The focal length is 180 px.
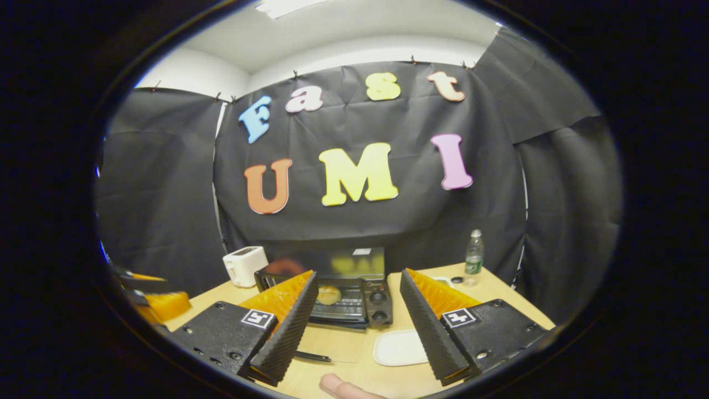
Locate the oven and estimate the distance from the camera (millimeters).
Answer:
[346,293], 475 millimeters

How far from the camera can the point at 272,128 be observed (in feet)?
2.845

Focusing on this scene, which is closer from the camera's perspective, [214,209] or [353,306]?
[353,306]

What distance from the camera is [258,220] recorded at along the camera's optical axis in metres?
0.847

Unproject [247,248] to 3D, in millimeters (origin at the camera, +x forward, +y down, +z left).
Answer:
(754, 263, 553)

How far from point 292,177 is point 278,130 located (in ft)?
1.143

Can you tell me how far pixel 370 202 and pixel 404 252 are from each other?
0.301 metres

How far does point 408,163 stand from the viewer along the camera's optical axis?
0.774 metres

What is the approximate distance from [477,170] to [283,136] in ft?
3.390

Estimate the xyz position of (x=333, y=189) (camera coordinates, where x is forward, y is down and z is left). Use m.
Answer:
(0.815, -0.071, 0.106)

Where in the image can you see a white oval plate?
[400,348]

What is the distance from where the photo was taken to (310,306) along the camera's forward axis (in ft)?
0.368

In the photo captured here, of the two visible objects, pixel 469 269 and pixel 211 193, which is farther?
pixel 211 193

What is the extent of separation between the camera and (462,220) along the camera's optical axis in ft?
2.354

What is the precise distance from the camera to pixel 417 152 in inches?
30.27

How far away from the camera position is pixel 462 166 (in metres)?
0.714

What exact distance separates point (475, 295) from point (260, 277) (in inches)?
24.31

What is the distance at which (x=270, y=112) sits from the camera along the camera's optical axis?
876 millimetres
